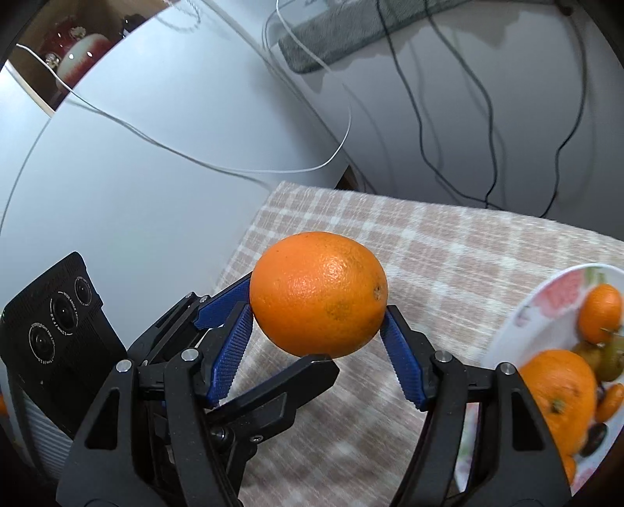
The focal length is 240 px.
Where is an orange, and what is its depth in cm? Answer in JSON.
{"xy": [317, 288], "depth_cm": 9.4}
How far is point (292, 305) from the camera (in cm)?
9.5
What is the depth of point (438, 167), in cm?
39.0
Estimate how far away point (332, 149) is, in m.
0.49
